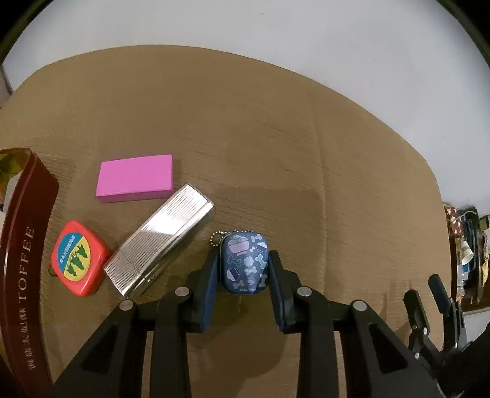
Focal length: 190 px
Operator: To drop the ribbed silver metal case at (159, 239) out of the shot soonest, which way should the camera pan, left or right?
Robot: Right
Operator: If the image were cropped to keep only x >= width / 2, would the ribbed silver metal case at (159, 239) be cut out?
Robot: Yes
